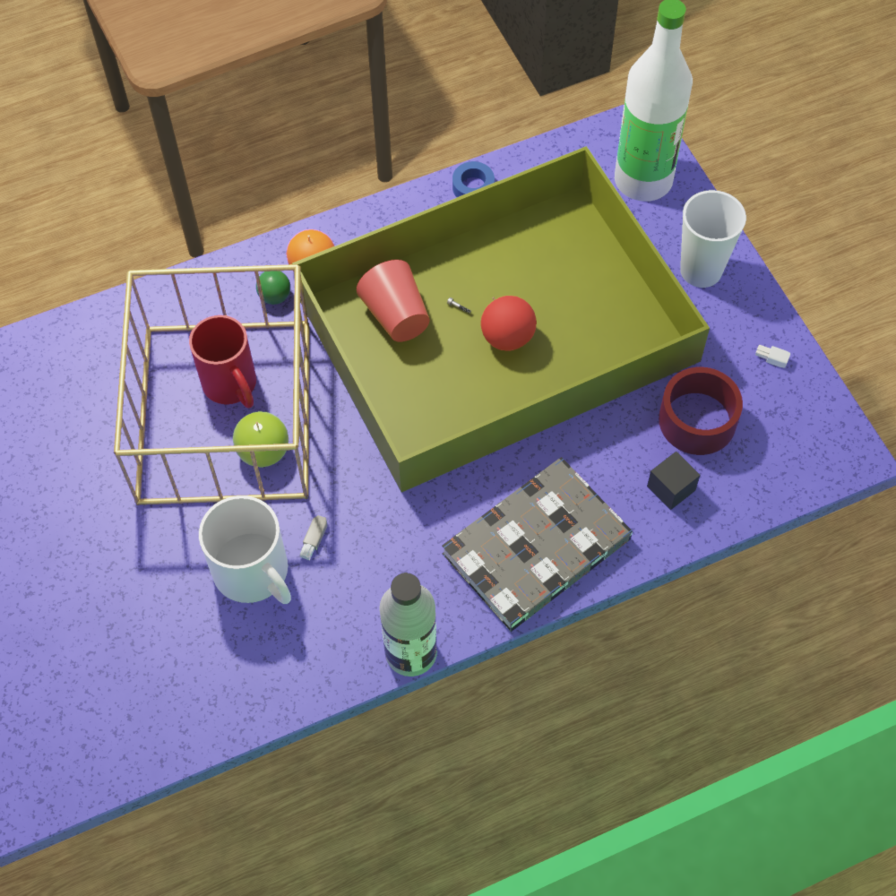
Q: Quick sanity check: point (285, 290) more than 4 ft out from the camera? (yes/no)
A: yes
Q: please estimate depth for point (692, 780)
(Unit: feet) A rough figure will do. Digits only.
A: 8
Q: distance camera point (631, 120)
(Unit: feet) A rough figure will do. Digits only.
A: 6
Q: I need to know if the ball located at (274, 287) is closer than 10 ft to the camera. (yes/no)
A: yes
Q: How far do you reckon the bottle located at (409, 625) is from point (631, 120) in feet? A rough figure will do. Digits only.
A: 2
